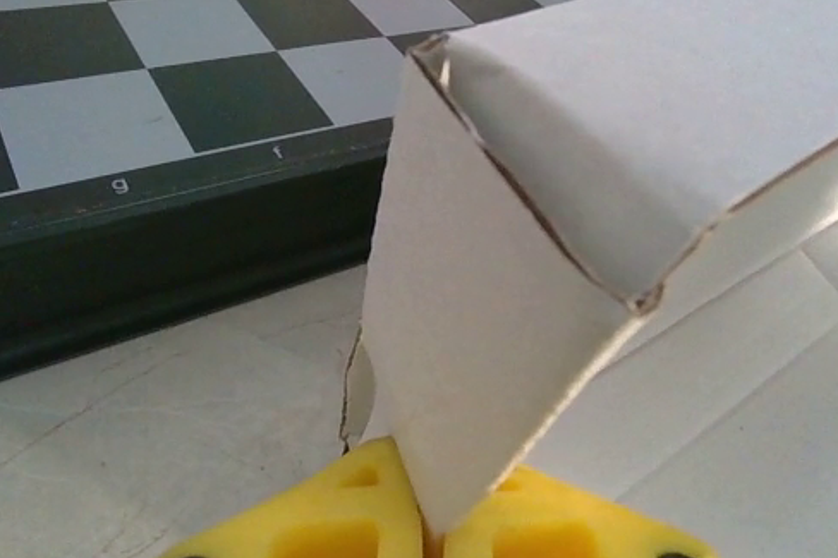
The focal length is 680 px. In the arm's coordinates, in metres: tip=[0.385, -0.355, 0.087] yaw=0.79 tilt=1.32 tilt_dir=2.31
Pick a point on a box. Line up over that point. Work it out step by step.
Box: at (655, 182)
Spot straight below the gripper: (432, 487)
Offset right in the image ≈ 0.002 m
Offset up in the image ≈ -0.009 m, after correcting for the viewing angle (in raw pixels, the point is above the landing spot)
Image right, in the arm's axes = (cos(yaw), sin(yaw)) = (cos(0.79), sin(0.79)) = (0.704, 0.710)
Image up, in the arm's axes = (-sin(yaw), cos(yaw)) = (-0.710, 0.704)
Move = offset right * image right + offset up * image up = 0.002 * (0.704, 0.710) + (-0.009) * (-0.710, 0.704) = (0.008, -0.005) m
Goal = tip + move = (0.385, -0.355) + (0.008, -0.005) = (0.393, -0.360) m
Length of the move = sqrt(0.008^2 + (-0.005)^2) = 0.009 m
Lined up before the move (within 0.02 m)? 0.009 < 0.02, so yes
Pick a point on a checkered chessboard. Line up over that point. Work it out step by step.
Checkered chessboard: at (76, 40)
Spot straight below the gripper: (432, 487)
Offset right in the image ≈ -0.100 m
Offset up in the image ≈ 0.135 m
Image right, in the arm's axes = (cos(yaw), sin(yaw)) = (cos(0.79), sin(0.79)) = (0.704, 0.710)
Image up, in the arm's axes = (-sin(yaw), cos(yaw)) = (-0.710, 0.704)
Move = offset right * image right + offset up * image up = -0.100 * (0.704, 0.710) + 0.135 * (-0.710, 0.704) = (-0.166, 0.024) m
Goal = tip + move = (0.385, -0.355) + (-0.166, 0.024) = (0.219, -0.331) m
Length of the move = sqrt((-0.166)^2 + 0.024^2) = 0.168 m
Lined up before the move (within 0.02 m)? 0.168 >= 0.02, so no
